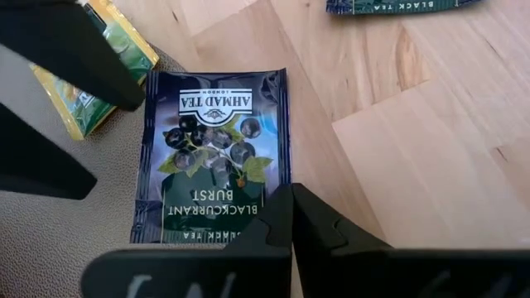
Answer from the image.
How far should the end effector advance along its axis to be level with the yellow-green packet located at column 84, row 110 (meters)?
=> Approximately 0.035 m.
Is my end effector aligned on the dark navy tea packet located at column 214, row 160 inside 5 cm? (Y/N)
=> Y.
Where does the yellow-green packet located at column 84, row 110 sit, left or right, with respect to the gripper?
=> Left.
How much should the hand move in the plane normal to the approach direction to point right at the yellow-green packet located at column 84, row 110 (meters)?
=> Left by 0.102 m, then up by 0.029 m.
